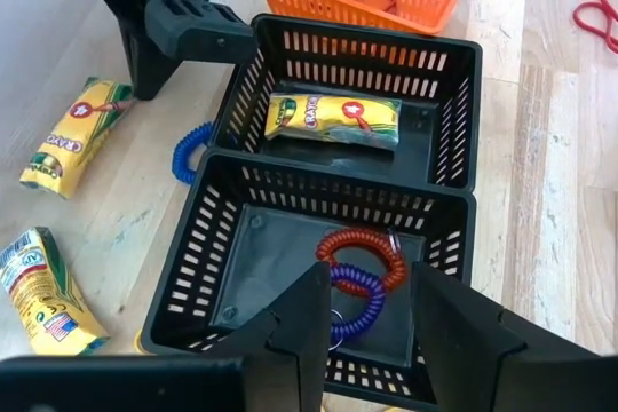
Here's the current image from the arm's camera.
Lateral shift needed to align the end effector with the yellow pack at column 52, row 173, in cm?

Left 20.1 cm

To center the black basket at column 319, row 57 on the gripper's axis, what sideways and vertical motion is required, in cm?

Left 2.1 cm, up 6.7 cm

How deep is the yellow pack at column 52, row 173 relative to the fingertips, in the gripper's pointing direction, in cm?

14.4 cm

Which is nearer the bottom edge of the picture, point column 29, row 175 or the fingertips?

The fingertips

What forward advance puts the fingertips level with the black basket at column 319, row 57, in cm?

19.4 cm

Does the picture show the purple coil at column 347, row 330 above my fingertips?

No

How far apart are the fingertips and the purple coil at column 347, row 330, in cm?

12.2 cm

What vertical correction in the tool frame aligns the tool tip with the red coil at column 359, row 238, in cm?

Down 4.3 cm

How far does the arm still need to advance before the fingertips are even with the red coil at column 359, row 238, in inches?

4.7 in

